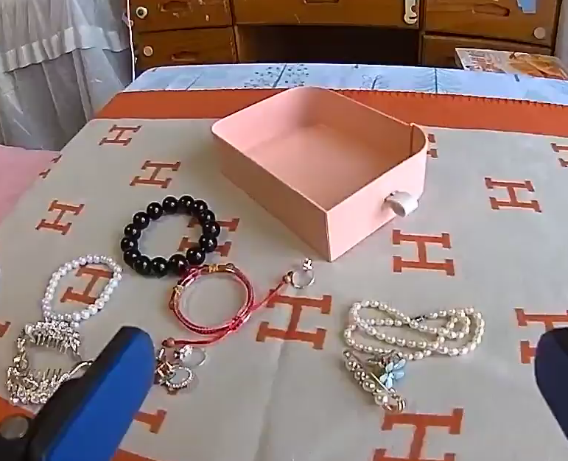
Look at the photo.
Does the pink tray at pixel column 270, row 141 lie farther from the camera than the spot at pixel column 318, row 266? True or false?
True.
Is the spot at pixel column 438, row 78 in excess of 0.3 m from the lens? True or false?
True.
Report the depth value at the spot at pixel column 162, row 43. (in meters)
Roughly 1.219 m.
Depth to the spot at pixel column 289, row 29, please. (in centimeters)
Roughly 122.0 cm.
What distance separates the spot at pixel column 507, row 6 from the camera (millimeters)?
Roughly 867 mm.
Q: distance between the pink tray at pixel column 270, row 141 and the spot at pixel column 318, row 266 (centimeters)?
Roughly 18.2 cm.
